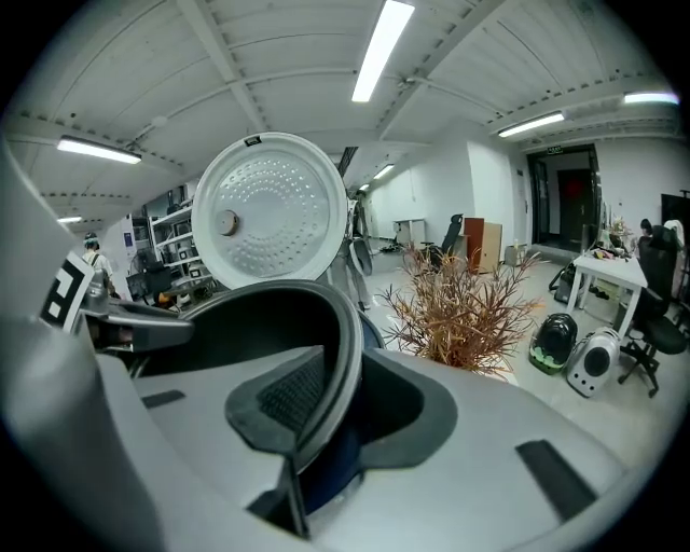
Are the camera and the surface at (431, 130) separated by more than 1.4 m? Yep.
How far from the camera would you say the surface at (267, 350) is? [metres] Roughly 0.16 m.
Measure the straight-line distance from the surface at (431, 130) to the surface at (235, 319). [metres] Roughly 4.06 m.
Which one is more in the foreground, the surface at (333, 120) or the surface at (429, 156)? The surface at (333, 120).
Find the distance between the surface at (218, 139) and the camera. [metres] Roughly 1.76 m.
